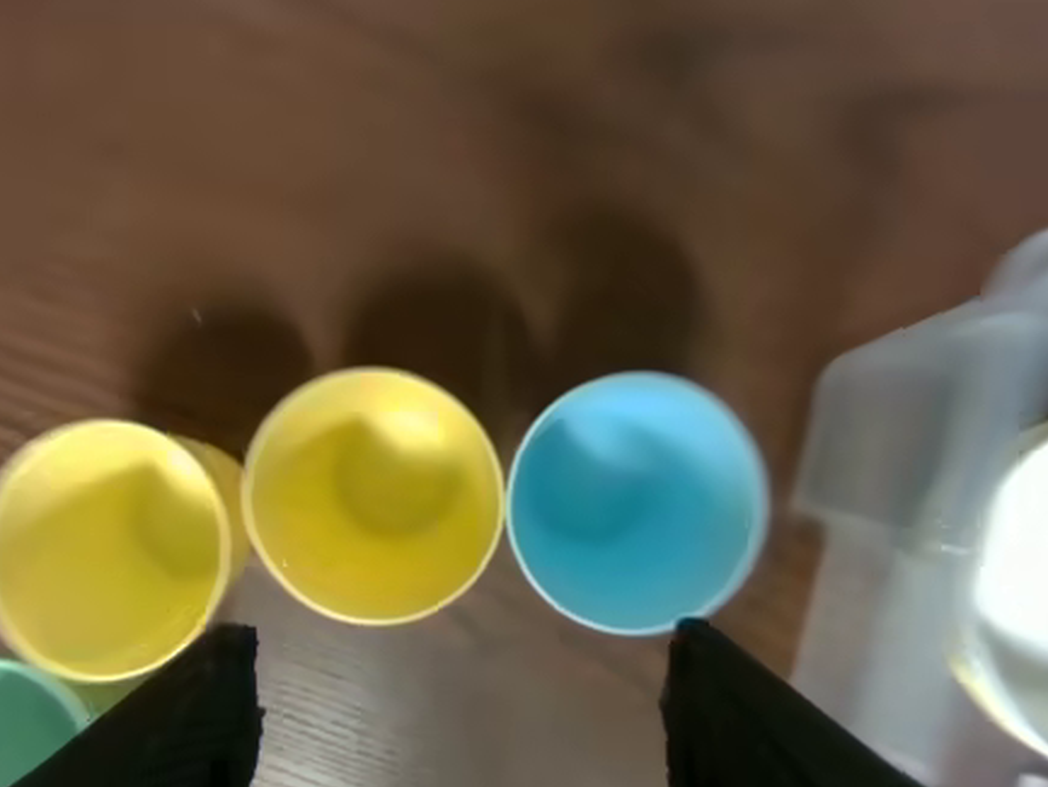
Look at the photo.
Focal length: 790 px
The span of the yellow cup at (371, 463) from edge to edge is 8.0 centimeters.
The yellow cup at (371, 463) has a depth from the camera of 32.0 centimeters.
